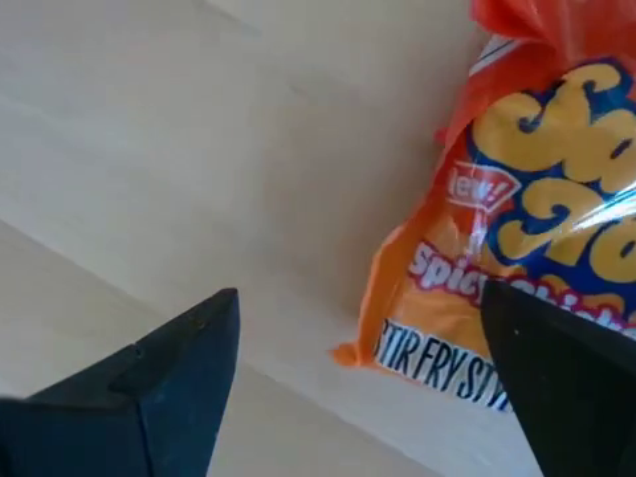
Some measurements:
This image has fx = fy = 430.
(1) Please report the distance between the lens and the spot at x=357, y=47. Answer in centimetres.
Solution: Approx. 12.6 centimetres
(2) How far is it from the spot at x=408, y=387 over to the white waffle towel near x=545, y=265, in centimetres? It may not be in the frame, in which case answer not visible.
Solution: not visible
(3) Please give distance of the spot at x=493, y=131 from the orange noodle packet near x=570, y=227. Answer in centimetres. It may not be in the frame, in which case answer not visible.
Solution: Approx. 2.8 centimetres
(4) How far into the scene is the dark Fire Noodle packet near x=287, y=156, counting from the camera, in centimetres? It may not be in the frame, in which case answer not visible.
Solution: not visible
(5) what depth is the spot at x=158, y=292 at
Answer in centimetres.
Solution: Approx. 13.5 centimetres
